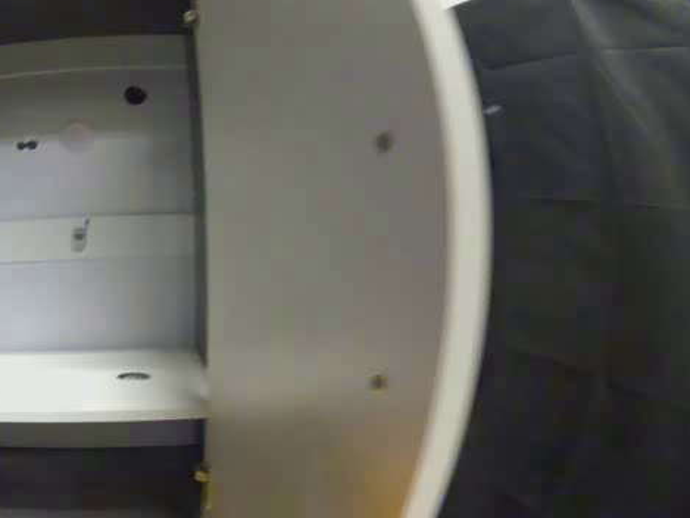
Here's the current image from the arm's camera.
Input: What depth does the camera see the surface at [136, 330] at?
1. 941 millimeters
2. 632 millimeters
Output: 2.
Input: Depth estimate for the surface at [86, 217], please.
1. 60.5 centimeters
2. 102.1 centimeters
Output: 1.
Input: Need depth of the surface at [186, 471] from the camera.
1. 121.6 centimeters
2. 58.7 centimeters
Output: 2.
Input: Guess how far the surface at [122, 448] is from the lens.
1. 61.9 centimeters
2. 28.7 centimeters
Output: 1.
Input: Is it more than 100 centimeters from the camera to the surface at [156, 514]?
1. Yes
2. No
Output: 2.
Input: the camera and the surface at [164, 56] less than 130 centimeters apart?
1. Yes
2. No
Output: 1.
